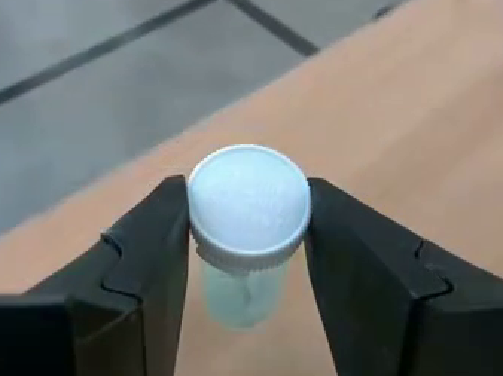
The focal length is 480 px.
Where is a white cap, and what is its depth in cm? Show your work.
Pixel: (247, 186)
Endpoints: (243, 144), (257, 269)
Size in pixels = sqrt((257 - 243)^2 + (269 - 144)^2) = 126 px
Actual size: about 2.7 cm
Distance = focal length * actual size / size in pixels = 480 * 2.7 / 126 = 10.3 cm
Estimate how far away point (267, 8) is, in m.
1.889
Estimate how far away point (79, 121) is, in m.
1.573
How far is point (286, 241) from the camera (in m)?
0.096
